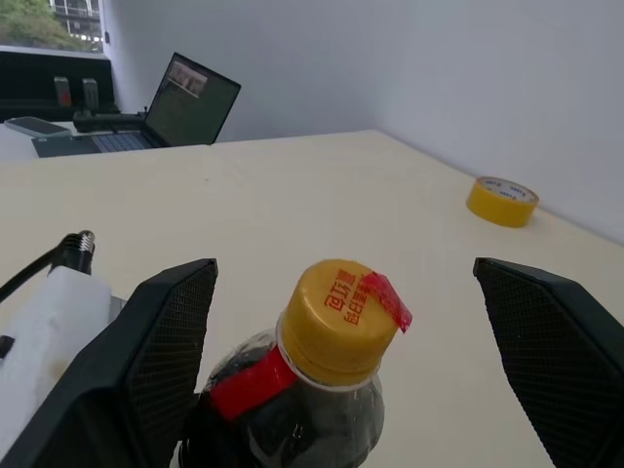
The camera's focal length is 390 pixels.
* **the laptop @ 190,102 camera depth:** 85.8 cm.
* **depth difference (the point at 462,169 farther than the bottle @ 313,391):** 65.8 cm.
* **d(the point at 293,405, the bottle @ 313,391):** 0.6 cm.
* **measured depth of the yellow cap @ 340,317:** 7.9 cm.
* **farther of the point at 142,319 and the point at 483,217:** The point at 483,217.
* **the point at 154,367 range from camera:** 6.6 cm.
